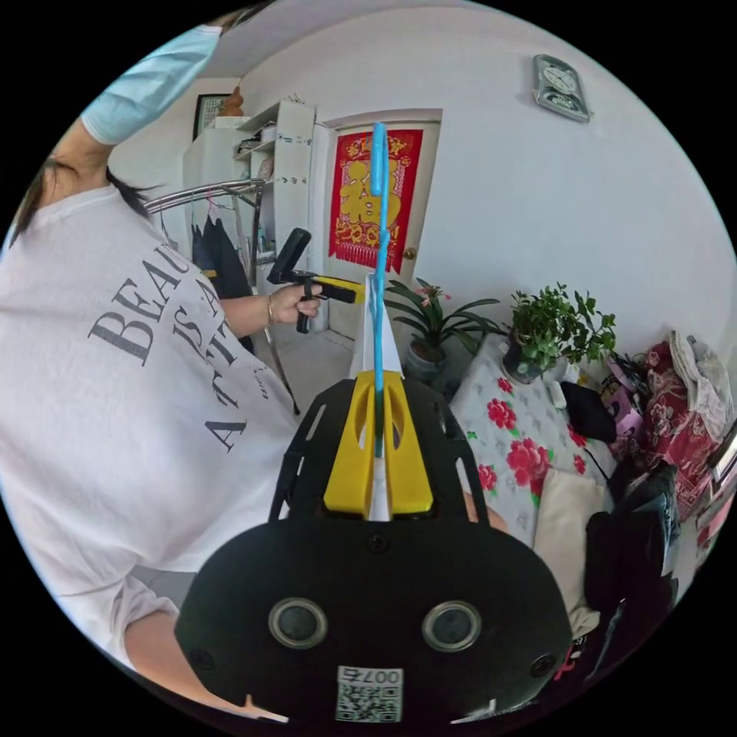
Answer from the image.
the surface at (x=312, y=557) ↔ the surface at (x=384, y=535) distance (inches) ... 0.7
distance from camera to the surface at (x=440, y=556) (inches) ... 1.6
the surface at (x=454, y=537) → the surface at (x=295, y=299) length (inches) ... 17.2
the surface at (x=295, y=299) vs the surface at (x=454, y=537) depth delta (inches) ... 13.9
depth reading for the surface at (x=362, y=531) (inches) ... 1.8
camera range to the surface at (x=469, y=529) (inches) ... 1.8
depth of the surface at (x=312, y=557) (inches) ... 1.6
